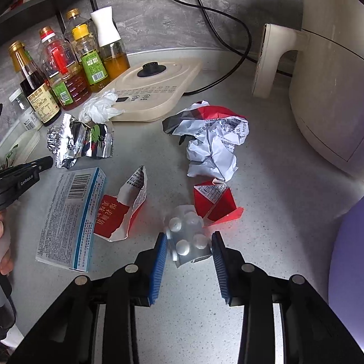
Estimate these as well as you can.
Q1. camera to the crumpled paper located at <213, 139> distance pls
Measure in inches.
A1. 5.2 inches

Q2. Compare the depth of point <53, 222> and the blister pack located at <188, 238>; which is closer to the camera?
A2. the blister pack located at <188, 238>

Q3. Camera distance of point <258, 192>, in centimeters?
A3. 14.6 centimeters

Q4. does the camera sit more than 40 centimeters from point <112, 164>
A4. no

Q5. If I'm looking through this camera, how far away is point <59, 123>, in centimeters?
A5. 29.6 centimeters

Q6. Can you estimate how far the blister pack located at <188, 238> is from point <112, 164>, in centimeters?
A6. 13.0 centimeters

